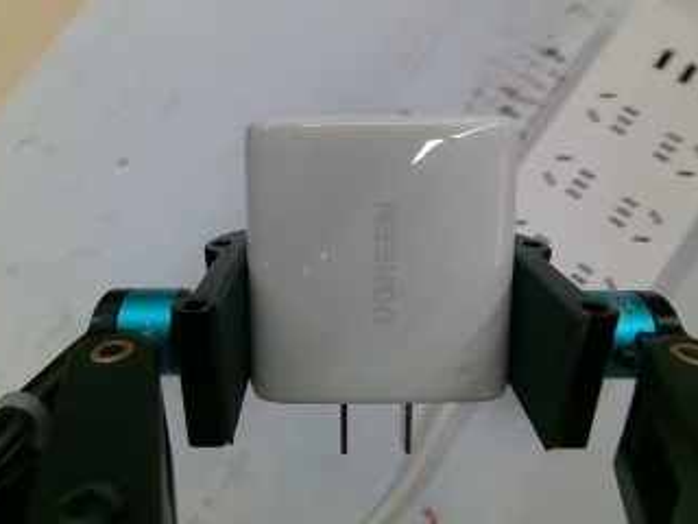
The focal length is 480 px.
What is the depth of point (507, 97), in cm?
28.1
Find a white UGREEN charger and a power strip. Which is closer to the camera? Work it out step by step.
White UGREEN charger: pixel (382, 193), depth ≈ 8.9 cm
Power strip: pixel (627, 167), depth ≈ 24.1 cm
Depths: 8.9 < 24.1
Closer: white UGREEN charger
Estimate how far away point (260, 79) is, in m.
0.293
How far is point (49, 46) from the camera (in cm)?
30.5
